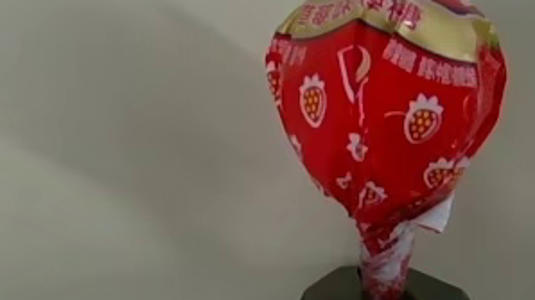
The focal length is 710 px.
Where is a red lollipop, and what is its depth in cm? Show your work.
Position in the image: (385, 92)
Edges: (307, 170), (505, 64)
Size in pixels = √((505 − 307)² + (170 − 64)²) = 225 px
True size ≈ 2.6 cm
Depth = focal length × true size / size in pixels = 710 × 2.6 / 225 = 8.2 cm
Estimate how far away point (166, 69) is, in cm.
10.2
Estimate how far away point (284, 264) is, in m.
0.105
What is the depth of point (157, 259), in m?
0.104
